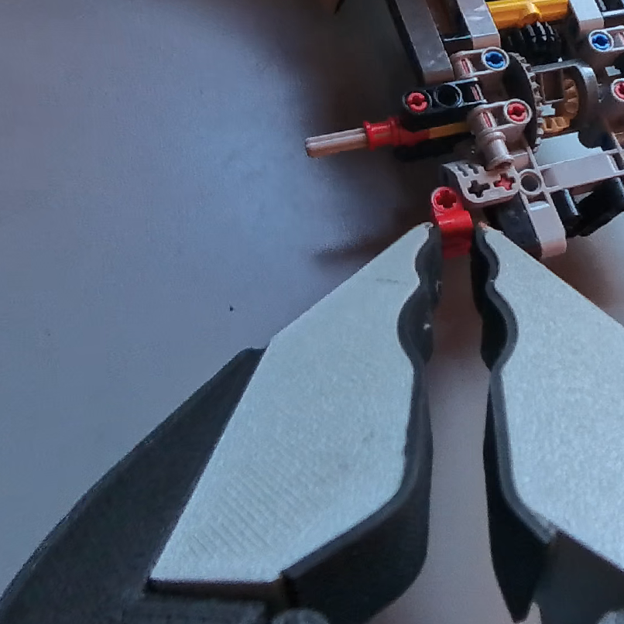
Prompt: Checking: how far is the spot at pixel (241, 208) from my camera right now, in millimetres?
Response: Looks like 187 millimetres.

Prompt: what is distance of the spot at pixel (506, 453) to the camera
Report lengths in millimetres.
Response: 75 millimetres or so.

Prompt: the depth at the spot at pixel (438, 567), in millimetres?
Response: That's 149 millimetres.

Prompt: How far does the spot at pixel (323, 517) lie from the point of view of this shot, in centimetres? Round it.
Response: Its depth is about 7 centimetres.

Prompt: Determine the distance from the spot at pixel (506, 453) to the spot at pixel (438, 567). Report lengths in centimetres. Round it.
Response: ~9 centimetres

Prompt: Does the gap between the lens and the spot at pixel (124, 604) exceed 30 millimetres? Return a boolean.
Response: true

